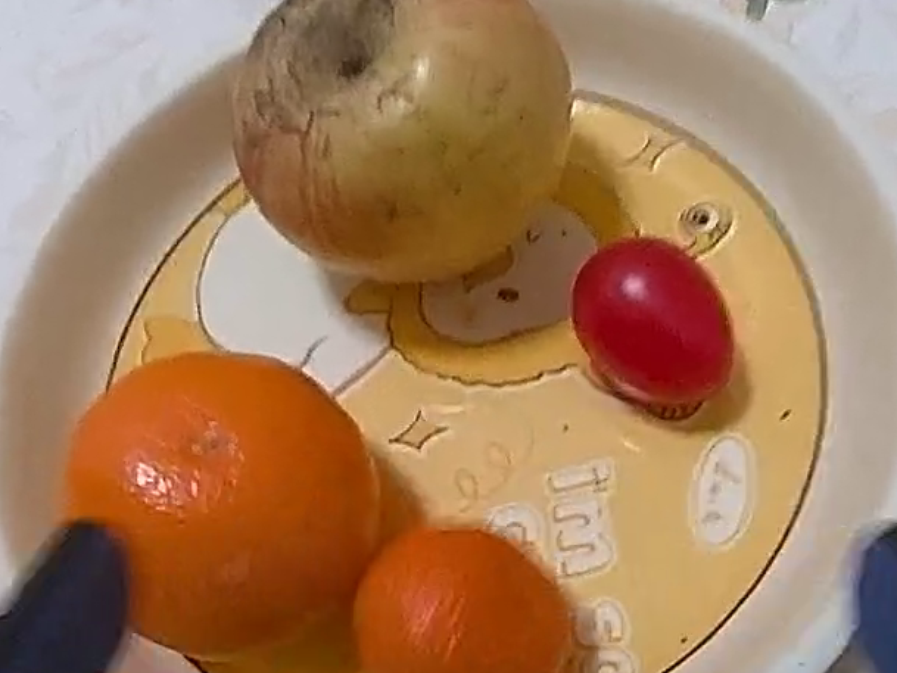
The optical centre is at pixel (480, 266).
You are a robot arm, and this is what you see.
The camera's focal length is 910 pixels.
### Find the apple in the camera frame (x right, y down, z forward) and report its coordinates in cm.
(-1.5, -3.2, 15.9)

### Give three numbers, x, y, z, in cm: the position of the small mandarin relative to the camera, with axes x right, y down, z forward.
(-0.4, 5.4, 13.1)

